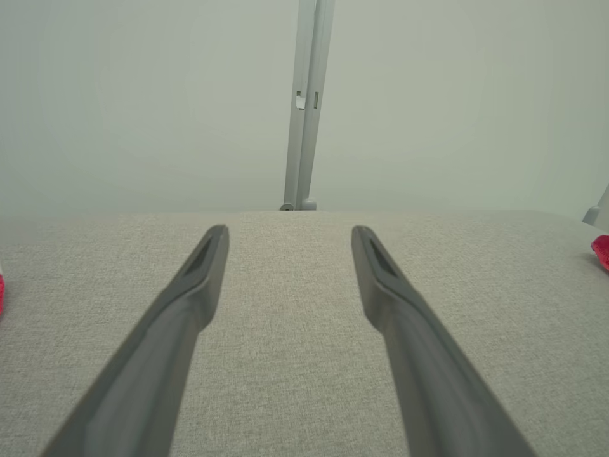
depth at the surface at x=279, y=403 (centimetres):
20.7
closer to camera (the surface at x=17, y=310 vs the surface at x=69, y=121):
surface at x=17, y=310
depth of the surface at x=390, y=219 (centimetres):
47.4
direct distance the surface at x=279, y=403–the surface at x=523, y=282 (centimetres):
30.7
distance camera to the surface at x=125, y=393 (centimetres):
5.3
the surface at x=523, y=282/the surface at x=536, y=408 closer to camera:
surface at x=536, y=408
